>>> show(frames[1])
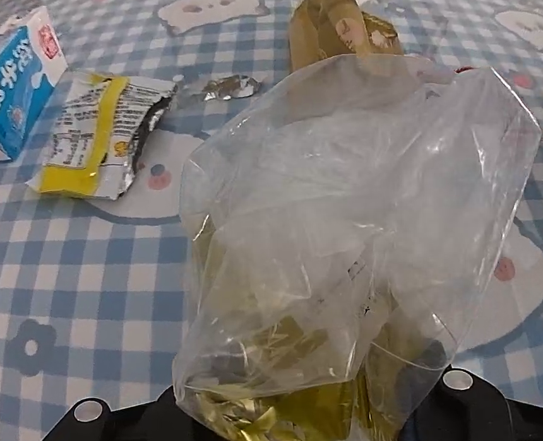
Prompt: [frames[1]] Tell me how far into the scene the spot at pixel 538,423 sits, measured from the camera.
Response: About 6.0cm.

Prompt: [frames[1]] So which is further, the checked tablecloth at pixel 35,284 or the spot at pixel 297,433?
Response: The checked tablecloth at pixel 35,284.

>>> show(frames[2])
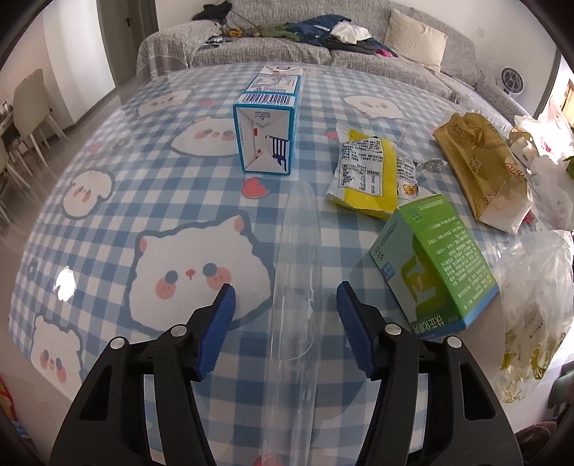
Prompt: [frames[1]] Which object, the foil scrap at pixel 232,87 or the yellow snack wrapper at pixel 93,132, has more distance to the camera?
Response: The foil scrap.

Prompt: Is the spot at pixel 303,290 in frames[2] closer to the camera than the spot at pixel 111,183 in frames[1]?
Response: Yes.

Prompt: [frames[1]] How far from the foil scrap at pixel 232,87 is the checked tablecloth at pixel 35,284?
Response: About 17.5cm.

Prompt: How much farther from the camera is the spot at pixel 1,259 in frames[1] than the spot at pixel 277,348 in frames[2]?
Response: 7.9cm.

